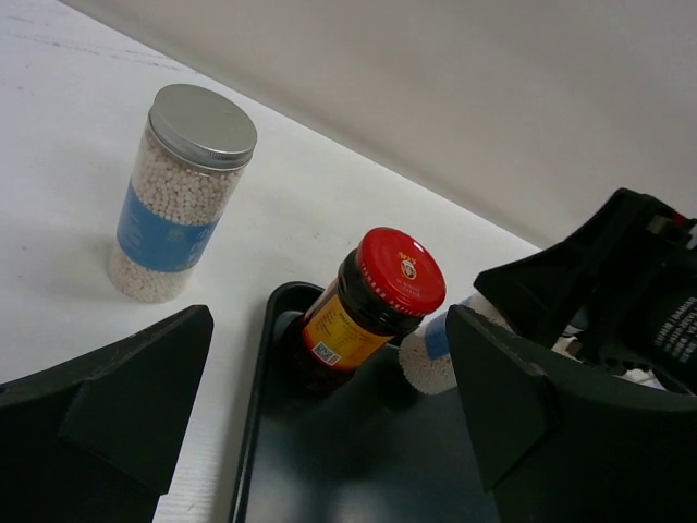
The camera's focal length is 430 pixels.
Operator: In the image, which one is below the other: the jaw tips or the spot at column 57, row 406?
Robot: the spot at column 57, row 406
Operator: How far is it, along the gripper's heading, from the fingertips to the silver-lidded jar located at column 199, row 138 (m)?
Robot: 0.109m
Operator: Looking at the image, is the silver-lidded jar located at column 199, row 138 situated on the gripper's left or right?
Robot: left
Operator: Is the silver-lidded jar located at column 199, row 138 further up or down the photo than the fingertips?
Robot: up
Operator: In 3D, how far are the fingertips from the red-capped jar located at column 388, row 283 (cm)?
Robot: 10.7cm
